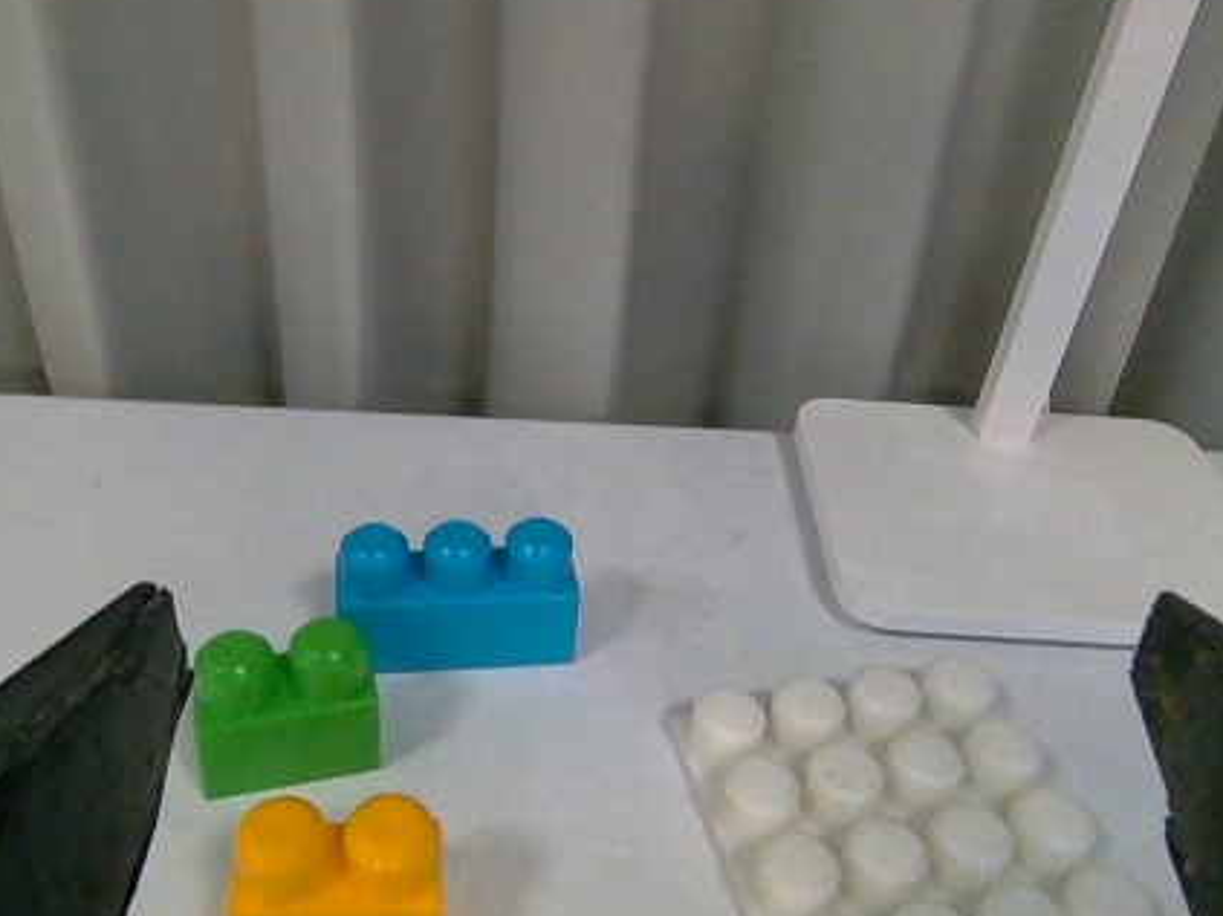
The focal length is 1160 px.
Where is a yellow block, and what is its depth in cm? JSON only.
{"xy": [325, 900], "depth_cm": 33.9}
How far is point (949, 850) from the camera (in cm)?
38.4
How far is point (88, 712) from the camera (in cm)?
8.1
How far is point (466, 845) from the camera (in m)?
0.405
